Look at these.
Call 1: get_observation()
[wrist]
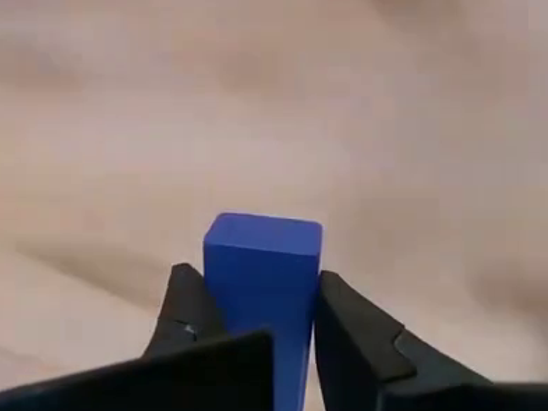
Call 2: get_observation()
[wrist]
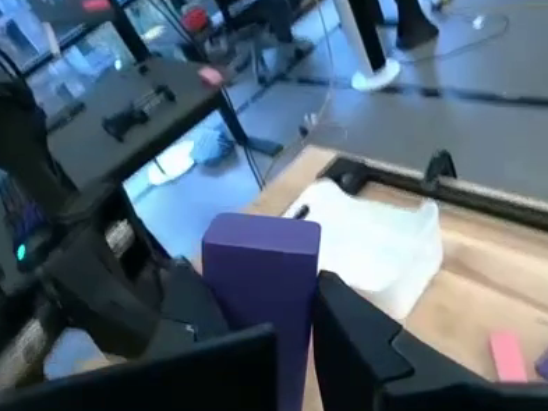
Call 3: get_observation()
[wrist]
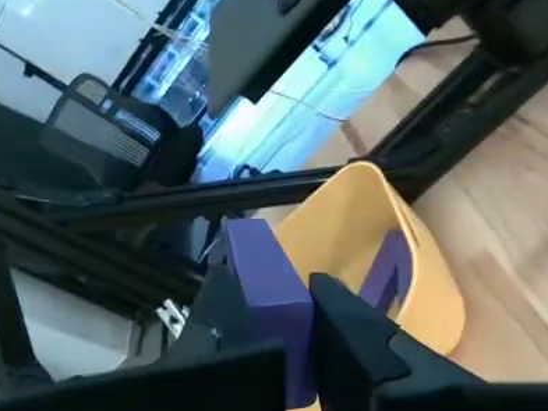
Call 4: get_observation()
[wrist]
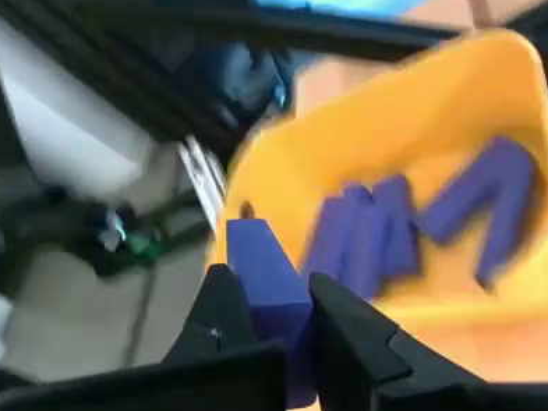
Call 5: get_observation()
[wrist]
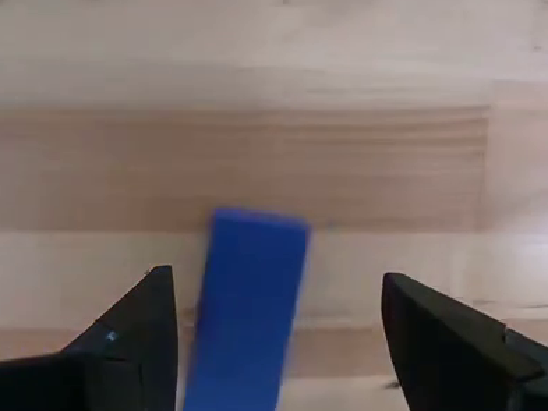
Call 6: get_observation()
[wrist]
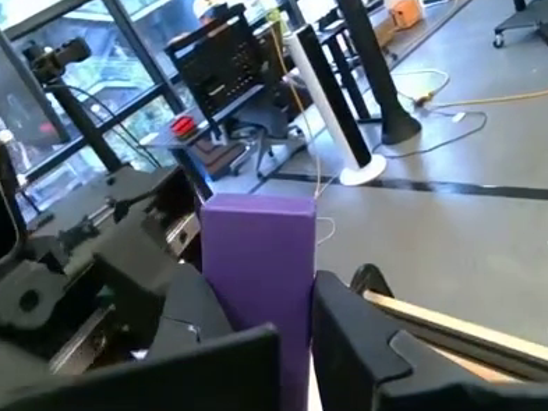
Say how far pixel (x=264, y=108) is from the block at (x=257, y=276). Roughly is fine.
Around 3151 mm.

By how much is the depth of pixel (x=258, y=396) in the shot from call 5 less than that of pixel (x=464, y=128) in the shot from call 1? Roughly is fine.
30 mm.

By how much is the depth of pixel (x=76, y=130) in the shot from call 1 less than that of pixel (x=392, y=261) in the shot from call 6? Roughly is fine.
1778 mm.

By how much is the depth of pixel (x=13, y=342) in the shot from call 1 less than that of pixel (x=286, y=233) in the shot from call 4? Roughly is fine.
77 mm.

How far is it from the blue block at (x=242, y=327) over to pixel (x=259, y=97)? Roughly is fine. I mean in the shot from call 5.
Around 62 mm.

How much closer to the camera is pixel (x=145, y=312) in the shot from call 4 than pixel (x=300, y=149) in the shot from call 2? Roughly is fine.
418 mm.

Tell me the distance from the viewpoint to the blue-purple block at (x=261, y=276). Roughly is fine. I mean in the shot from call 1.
Around 98 mm.

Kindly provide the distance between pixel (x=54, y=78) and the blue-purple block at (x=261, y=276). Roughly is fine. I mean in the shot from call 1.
Around 173 mm.

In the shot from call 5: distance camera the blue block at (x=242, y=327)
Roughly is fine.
Around 122 mm.

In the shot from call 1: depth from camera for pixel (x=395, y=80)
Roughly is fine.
Around 160 mm.

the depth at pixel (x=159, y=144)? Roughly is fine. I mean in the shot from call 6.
Around 2486 mm.

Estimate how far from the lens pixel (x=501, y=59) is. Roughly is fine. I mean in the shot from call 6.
Around 3125 mm.

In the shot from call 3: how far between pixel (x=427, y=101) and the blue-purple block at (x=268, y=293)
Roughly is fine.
Around 368 mm.

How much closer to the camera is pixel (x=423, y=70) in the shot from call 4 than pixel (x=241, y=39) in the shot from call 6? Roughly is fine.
2015 mm.

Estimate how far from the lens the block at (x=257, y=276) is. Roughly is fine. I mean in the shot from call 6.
Around 100 mm.

